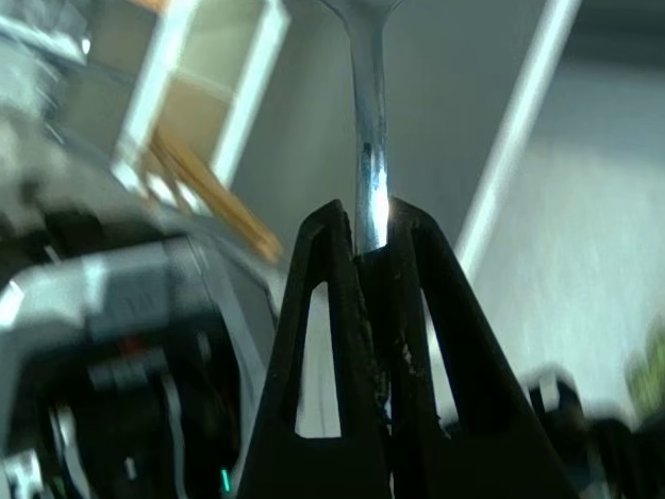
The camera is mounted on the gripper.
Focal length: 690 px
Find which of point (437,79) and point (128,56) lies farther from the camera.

point (128,56)

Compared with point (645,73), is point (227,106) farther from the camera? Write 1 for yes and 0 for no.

0

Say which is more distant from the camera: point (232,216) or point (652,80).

point (652,80)

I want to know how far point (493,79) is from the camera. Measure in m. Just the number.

0.374

